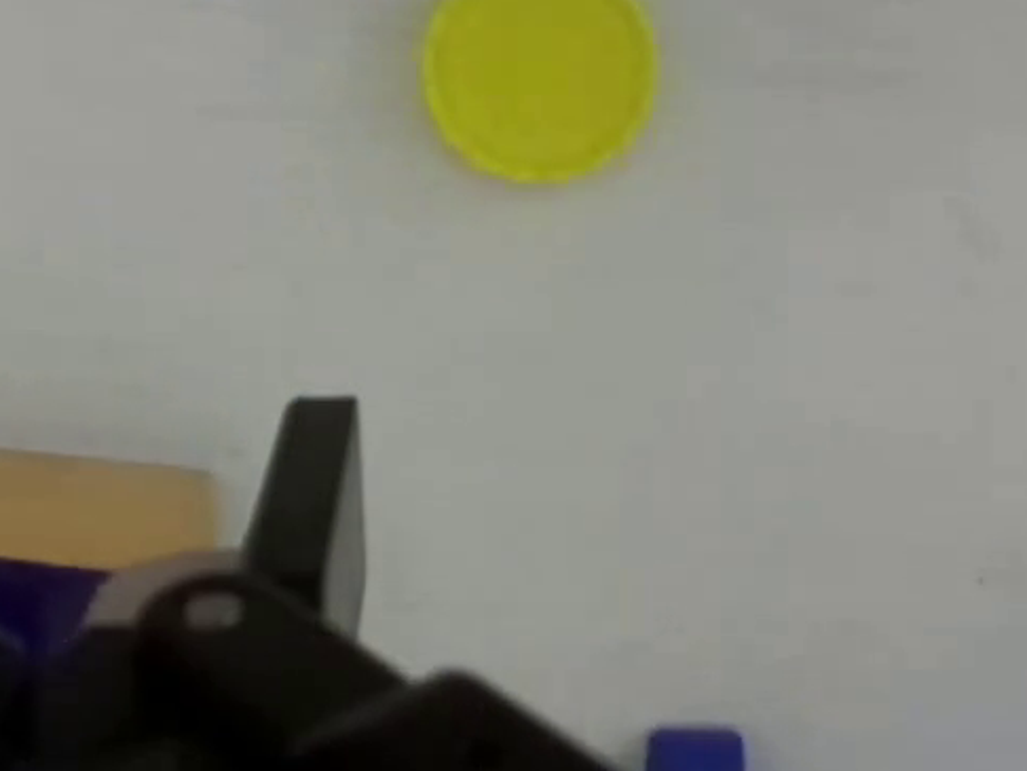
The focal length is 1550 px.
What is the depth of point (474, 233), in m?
0.223
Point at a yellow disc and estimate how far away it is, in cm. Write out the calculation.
Position in the image: (535, 64)
Edges: (423, 66), (656, 66)
Size in the image = 656 − 423 = 233 px
Actual size ≈ 3.2 cm
Distance = focal length × actual size / size in the image = 1550 × 3.2 / 233 = 21.3 cm
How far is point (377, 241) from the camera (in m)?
0.223
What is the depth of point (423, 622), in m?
0.247
